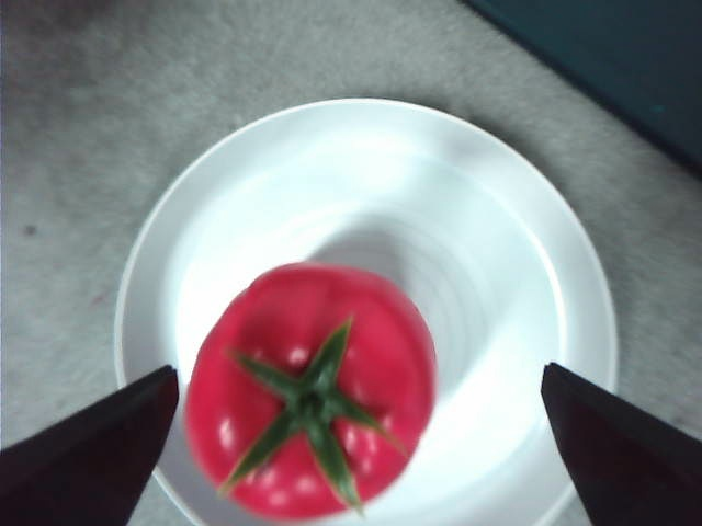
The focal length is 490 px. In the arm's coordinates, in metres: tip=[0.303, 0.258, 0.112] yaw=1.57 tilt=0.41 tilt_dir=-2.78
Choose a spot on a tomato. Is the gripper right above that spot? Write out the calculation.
Tomato: pixel (310, 400)
Going straight down, the gripper lands at: (367, 373)
Error right in the picture ~ -0.014 m
Error up in the picture ~ -0.005 m
Picture right, in the arm's axes = (cos(yaw), sin(yaw)) = (cos(1.57), sin(1.57)) = (0.001, 1.000)
Picture up, in the arm's axes = (-sin(yaw), cos(yaw)) = (-1.000, 0.001)
Move = error right * picture right + error up * picture up = -0.014 * (0.001, 1.000) + (-0.005) * (-1.000, 0.001) = (0.005, -0.014) m
Target = tip + move = (0.303, 0.258) + (0.005, -0.014) = (0.308, 0.244) m
Length of the move = sqrt(0.005**2 + (-0.014)**2) = 0.015 m
Lined up (within 0.02 m)? 0.015 < 0.02, so yes
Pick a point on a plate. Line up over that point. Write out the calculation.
Plate: pixel (393, 189)
Going straight down, the gripper lands at: (367, 373)
Error right in the picture ~ 0.001 m
Error up in the picture ~ 0.059 m
Picture right, in the arm's axes = (cos(yaw), sin(yaw)) = (cos(1.57), sin(1.57)) = (0.001, 1.000)
Picture up, in the arm's axes = (-sin(yaw), cos(yaw)) = (-1.000, 0.001)
Move = error right * picture right + error up * picture up = 0.001 * (0.001, 1.000) + 0.059 * (-1.000, 0.001) = (-0.059, 0.001) m
Target = tip + move = (0.303, 0.258) + (-0.059, 0.001) = (0.244, 0.259) m
Length of the move = sqrt((-0.059)**2 + 0.001**2) = 0.059 m
Lined up before moving (within 0.02 m)? 0.059 >= 0.02, so no
